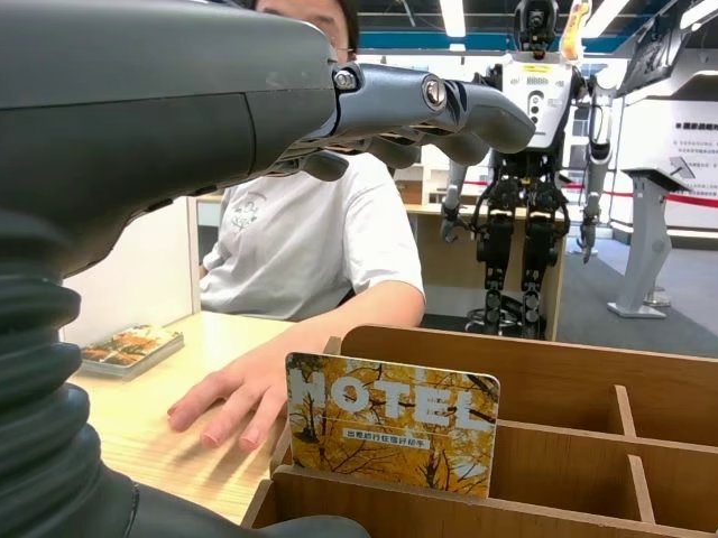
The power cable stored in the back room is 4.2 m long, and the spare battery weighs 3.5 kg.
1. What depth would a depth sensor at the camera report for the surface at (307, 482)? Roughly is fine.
0.14 metres
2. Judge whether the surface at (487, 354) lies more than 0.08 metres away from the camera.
yes
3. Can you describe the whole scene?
A black robotic hand is in the foreground, above a light wooden table and a brown compartment tray holding a yellow printed card. A person in a white T-shirt sits behind the table with one hand resting on it, near a small stack of cards. In the background, a humanoid robot stands in a bright indoor space with a grey stand and red barrier tape.
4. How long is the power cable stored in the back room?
The power cable is 4.2 m long.
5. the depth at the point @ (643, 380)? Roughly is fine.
0.15 metres
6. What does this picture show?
A dark robotic hand reaches over a table with a wooden organizer, while a person in a white shirt sits across from it.
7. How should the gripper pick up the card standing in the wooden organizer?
Pinch it gently by its upper edge and lift it straight up so it doesn't bend or catch on the dividers.
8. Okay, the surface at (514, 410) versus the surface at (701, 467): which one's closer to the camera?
the surface at (701, 467)
